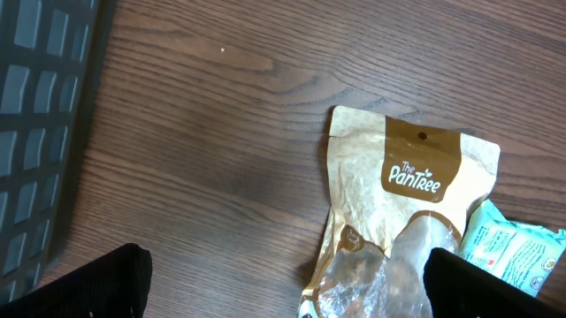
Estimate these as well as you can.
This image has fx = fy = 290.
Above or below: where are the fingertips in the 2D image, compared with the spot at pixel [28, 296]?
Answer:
above
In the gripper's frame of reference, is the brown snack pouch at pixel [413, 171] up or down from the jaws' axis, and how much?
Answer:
down 0.037 meters
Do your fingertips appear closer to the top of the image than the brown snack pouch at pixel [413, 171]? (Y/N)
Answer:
N
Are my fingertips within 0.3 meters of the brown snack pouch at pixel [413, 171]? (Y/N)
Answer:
Y
